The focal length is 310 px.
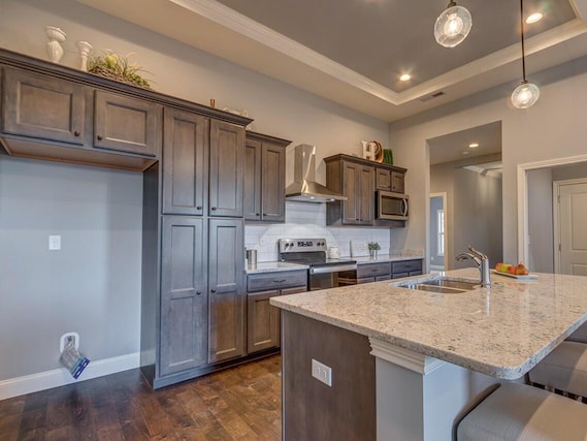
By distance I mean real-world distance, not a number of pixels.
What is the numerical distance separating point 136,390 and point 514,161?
4749 millimetres

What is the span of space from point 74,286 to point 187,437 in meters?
1.57

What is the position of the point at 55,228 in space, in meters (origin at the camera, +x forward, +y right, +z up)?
(2.58, -1.91, -0.07)

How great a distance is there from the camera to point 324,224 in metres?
4.44

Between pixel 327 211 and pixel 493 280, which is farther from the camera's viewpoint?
pixel 327 211

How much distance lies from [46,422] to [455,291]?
9.17ft

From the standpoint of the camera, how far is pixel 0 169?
2.38 metres

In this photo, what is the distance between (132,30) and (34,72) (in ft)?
3.87

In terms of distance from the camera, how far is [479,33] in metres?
3.15

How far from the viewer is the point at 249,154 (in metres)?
3.38

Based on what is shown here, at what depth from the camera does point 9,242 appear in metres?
2.41

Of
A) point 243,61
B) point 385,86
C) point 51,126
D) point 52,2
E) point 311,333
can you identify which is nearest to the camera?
point 311,333

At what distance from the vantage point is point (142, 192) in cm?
294

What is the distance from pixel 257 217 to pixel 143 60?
1.85 metres

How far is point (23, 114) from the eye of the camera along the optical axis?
2078mm

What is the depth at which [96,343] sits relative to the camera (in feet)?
8.97

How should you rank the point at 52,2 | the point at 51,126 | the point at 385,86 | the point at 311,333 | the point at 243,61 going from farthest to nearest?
the point at 385,86, the point at 243,61, the point at 52,2, the point at 51,126, the point at 311,333

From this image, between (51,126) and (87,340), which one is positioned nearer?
(51,126)

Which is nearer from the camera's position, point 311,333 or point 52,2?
point 311,333

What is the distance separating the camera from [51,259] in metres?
2.56

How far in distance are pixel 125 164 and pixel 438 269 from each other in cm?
766

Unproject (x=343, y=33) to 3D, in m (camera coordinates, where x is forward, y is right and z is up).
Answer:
(3.24, 0.52, 1.95)

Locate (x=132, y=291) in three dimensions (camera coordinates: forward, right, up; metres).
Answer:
(2.91, -1.47, -0.65)
